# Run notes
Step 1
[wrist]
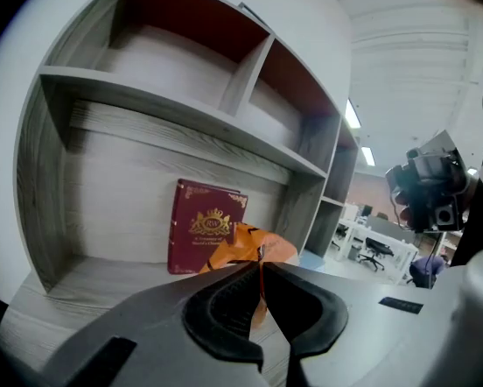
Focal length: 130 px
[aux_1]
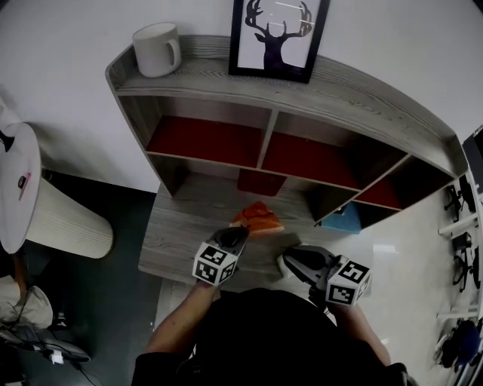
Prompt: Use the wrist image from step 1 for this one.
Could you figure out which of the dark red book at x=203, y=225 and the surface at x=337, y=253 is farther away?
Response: The more distant is the surface at x=337, y=253.

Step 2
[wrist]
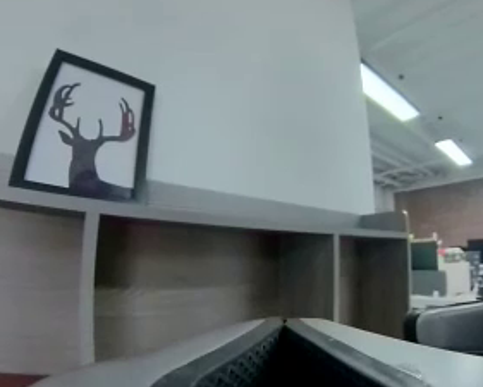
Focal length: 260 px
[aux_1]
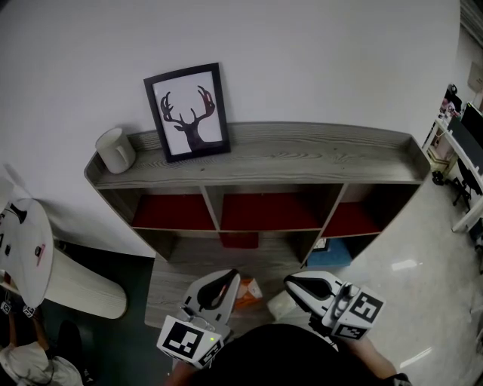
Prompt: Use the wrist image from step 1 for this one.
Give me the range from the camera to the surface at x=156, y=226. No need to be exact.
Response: The surface at x=156, y=226 sits about 278 mm away.

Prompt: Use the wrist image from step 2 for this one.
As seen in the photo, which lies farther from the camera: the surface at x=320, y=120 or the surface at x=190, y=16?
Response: The farther one is the surface at x=320, y=120.

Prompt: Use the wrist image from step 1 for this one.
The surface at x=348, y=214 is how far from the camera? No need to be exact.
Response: I'd say 2017 mm.

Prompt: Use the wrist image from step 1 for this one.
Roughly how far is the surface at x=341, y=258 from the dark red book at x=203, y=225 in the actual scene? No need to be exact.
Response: About 3045 mm apart.

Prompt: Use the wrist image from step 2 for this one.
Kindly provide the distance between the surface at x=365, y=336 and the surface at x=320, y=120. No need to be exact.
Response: Close to 582 mm.

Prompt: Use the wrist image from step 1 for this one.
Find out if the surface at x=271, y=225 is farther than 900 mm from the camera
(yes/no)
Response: No.

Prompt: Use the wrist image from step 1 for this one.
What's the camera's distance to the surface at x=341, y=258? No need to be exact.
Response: Looks like 2093 mm.

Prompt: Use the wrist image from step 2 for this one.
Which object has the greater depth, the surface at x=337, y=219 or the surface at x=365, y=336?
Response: Looks like the surface at x=337, y=219.

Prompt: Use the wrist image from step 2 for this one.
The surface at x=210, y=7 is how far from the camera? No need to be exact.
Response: Roughly 479 mm.

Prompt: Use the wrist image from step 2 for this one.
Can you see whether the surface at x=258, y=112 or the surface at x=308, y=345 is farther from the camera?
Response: The farther one is the surface at x=258, y=112.

